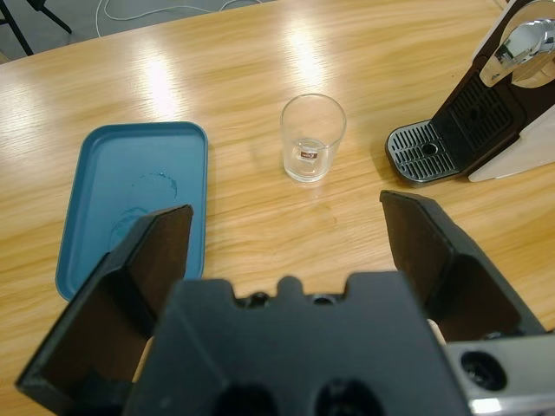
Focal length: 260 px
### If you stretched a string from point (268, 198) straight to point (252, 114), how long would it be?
~13 cm

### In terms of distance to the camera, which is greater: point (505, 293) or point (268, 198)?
point (268, 198)

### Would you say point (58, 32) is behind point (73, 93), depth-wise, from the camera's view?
yes

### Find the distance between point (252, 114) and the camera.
~38 cm

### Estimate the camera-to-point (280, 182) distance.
~34 cm

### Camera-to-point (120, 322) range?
~8 cm

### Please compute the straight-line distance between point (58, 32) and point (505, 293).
~215 cm

